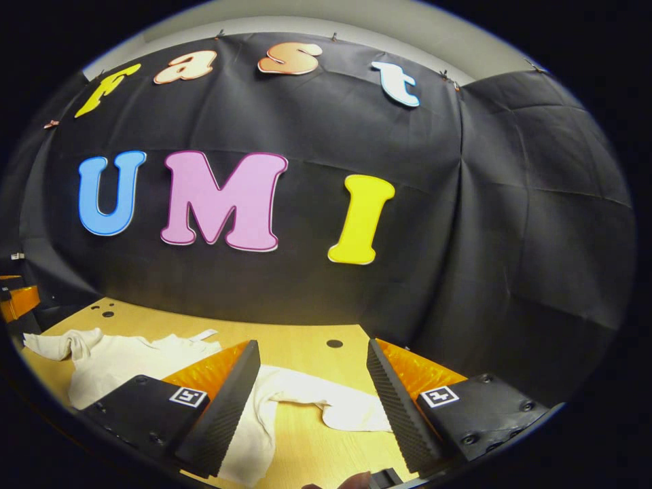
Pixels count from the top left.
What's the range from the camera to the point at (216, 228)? It's about 57 cm away.
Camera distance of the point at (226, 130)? It's roughly 50 cm from the lens.
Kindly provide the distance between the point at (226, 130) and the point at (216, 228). About 33 cm, straight-line.
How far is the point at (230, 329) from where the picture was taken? 65 cm or so.
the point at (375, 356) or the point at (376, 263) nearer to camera The point at (375, 356) is in front.
